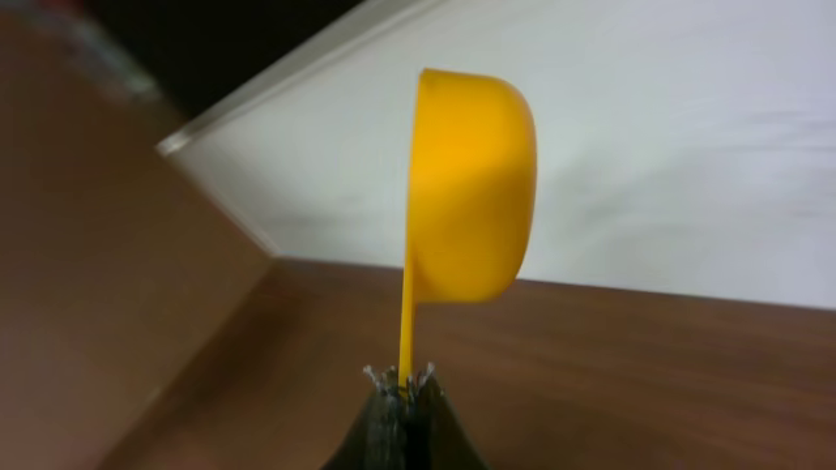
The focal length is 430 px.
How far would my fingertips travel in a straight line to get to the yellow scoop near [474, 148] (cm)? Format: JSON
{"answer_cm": 6.2}
